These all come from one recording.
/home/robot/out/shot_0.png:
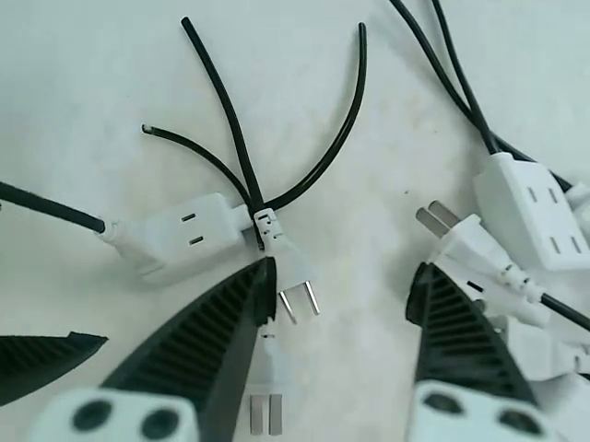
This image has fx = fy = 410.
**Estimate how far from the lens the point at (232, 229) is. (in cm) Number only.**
19.1

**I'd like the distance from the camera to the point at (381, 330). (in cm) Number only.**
18.3

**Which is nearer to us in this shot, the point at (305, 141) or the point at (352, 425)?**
point at (352, 425)

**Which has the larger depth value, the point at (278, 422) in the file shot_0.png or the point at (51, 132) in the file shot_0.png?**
point at (51, 132) in the file shot_0.png

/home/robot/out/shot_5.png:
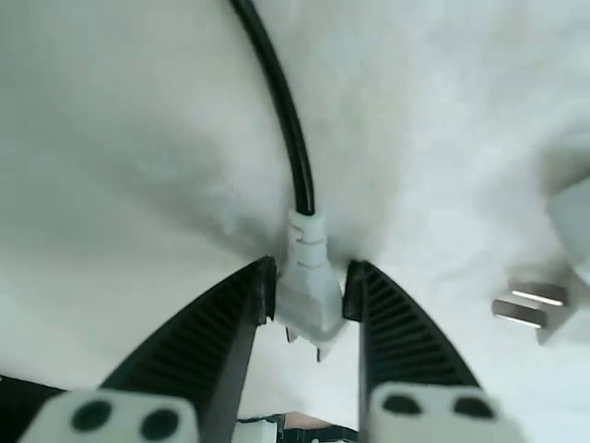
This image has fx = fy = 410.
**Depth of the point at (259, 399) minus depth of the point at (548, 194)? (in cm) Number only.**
10.5

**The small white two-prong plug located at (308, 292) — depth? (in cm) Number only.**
11.6

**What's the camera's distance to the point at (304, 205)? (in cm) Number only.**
9.8

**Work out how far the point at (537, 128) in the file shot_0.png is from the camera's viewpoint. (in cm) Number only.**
19.5

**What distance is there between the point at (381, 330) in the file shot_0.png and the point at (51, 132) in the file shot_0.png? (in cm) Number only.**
20.7

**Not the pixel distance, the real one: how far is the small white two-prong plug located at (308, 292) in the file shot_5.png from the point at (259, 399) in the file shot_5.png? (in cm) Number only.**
10.9

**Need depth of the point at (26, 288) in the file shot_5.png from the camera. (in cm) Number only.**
13.3

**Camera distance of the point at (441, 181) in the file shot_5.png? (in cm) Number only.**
9.4

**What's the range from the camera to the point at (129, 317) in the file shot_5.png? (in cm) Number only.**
14.5

